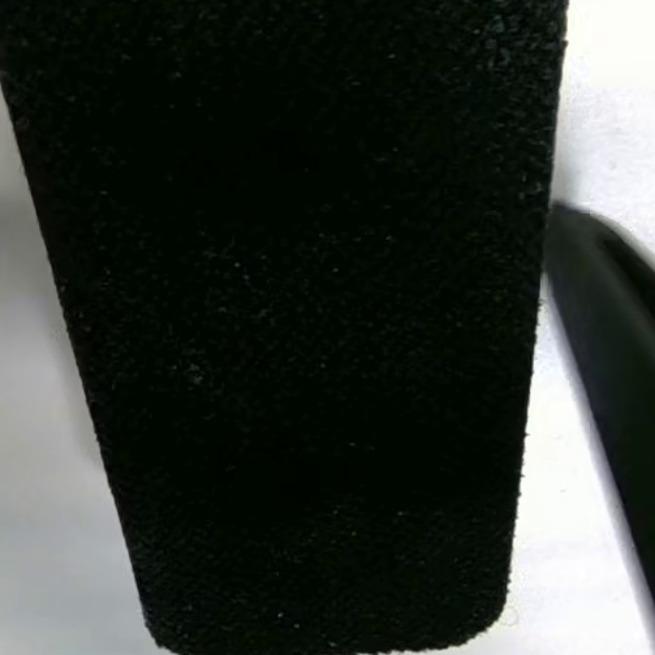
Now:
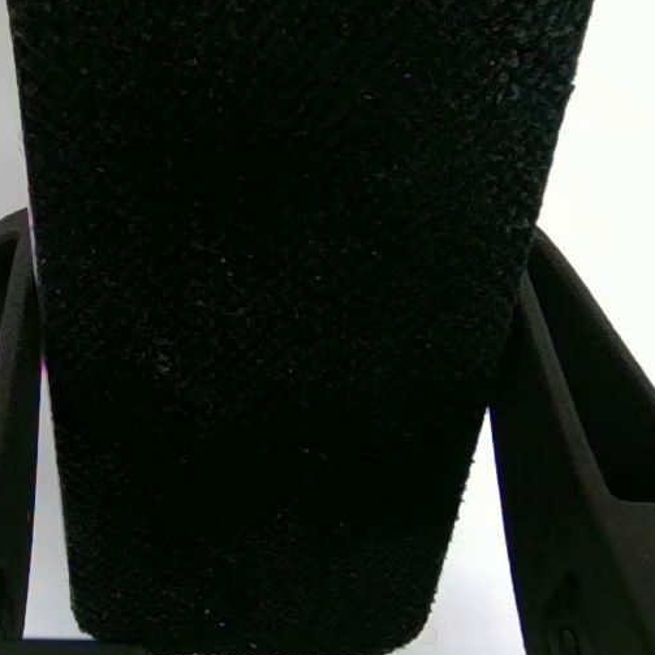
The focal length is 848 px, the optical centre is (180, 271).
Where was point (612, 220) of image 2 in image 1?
[632, 188]
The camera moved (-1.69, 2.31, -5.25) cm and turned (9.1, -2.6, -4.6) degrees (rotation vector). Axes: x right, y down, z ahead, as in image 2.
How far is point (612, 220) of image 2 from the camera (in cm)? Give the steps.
Same point in image 1: (632, 188)
Lens distortion: small
Without the rotation = (632, 188) rotated by (-9.1, 2.6, 4.6) degrees = (683, 362)
Disparity in y = 362 - 220 = 142 px
Pixels from centre = 362 - 271 = 91 px
Depth = (focal length * move down - pixels from centre * move ahead) / disparity = (848 * 2.31 - 91 * (-5.25)) / 142 = (1958.88 - (-477.75)) / 142 = 2436.63 / 142 = 17.2 cm
